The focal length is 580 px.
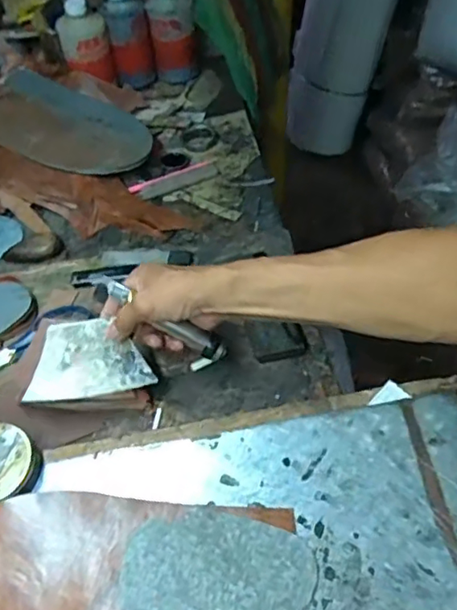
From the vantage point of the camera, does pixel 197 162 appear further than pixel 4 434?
Yes

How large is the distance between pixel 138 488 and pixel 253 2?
820 mm

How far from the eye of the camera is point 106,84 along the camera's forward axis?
3.011ft

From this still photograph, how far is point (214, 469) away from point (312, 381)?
14.3cm

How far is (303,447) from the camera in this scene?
51.4 centimetres

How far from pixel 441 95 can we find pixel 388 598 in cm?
167.2

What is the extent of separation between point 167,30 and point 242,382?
0.613 metres

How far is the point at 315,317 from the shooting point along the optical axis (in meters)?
0.473

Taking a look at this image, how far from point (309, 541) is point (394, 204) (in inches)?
53.28

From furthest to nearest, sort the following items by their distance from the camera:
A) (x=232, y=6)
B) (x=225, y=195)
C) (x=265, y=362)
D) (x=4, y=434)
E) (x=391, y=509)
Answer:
(x=232, y=6) > (x=225, y=195) > (x=265, y=362) > (x=4, y=434) > (x=391, y=509)

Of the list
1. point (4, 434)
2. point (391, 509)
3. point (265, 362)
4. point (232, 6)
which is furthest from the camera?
point (232, 6)

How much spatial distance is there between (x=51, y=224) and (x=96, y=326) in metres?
0.279

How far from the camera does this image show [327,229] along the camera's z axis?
206.4 cm

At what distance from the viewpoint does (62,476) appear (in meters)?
0.514

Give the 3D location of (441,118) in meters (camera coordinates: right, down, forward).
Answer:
(0.659, -0.576, 1.799)

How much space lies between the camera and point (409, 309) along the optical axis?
1.389 ft

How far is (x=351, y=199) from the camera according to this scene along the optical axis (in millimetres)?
2027

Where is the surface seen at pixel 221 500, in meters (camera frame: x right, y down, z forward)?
(-0.006, 0.168, 0.496)

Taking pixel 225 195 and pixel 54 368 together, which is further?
pixel 225 195

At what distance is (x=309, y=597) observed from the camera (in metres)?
0.443

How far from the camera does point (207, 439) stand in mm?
532

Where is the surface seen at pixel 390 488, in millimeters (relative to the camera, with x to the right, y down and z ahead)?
(136, 154, 485)

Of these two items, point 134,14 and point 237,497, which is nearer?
point 237,497
